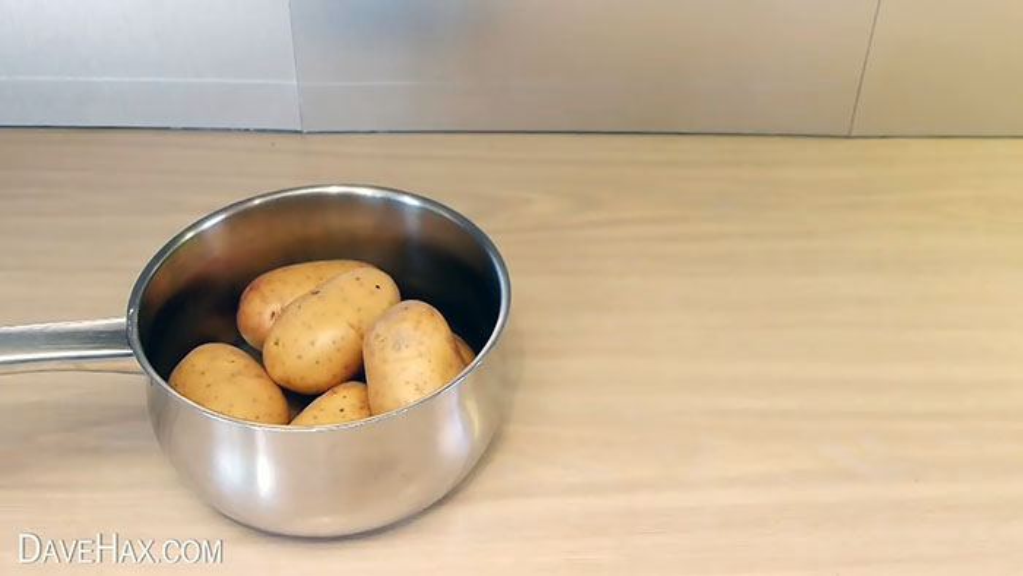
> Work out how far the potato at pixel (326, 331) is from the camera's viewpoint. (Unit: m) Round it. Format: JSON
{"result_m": 0.77}
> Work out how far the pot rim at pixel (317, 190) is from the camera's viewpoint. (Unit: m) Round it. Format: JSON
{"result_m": 0.83}
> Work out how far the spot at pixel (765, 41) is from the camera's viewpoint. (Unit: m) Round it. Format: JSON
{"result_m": 1.00}
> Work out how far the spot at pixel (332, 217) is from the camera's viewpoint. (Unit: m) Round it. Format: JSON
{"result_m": 0.83}
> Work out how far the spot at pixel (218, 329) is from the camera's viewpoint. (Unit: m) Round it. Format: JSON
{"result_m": 0.83}
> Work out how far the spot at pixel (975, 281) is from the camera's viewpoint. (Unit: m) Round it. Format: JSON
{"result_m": 0.89}
